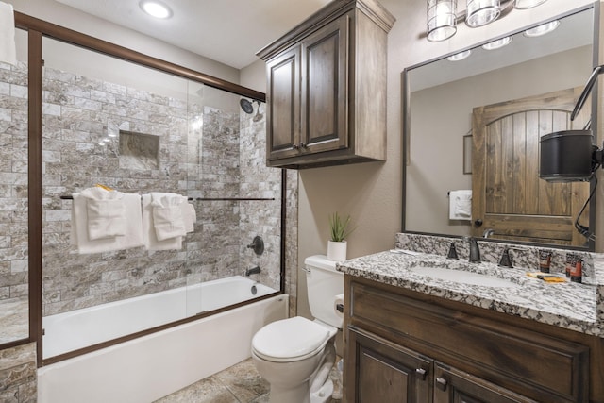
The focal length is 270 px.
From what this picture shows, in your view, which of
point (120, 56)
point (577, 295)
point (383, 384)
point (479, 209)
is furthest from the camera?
point (120, 56)

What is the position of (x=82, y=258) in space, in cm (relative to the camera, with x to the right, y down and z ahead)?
(-174, 45, 217)

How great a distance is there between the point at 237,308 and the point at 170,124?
1.79m

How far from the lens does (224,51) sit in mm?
2604

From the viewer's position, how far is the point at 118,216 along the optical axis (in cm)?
157

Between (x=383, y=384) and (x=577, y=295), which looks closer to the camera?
(x=577, y=295)

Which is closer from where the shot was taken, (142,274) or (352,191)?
(352,191)

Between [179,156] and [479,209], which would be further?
[179,156]

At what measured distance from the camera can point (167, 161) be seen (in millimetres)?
2594

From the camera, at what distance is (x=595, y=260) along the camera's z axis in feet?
3.26

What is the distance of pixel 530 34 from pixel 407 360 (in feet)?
4.89

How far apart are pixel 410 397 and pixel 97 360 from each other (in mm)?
1603

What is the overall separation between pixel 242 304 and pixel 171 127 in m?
1.75

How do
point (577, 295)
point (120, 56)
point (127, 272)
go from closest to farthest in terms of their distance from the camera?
point (577, 295) → point (120, 56) → point (127, 272)

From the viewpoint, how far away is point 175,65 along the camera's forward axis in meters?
1.86

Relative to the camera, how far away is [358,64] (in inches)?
57.7

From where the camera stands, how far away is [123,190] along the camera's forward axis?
93.4 inches

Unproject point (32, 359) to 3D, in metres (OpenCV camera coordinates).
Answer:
(-1.28, 0.75, 1.31)

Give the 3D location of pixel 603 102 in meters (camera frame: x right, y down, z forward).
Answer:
(1.20, -0.39, 1.09)

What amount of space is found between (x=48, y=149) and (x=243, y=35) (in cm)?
176

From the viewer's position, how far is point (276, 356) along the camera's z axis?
4.50 ft

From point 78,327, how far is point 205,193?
140 cm

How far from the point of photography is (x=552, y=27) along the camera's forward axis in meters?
1.18
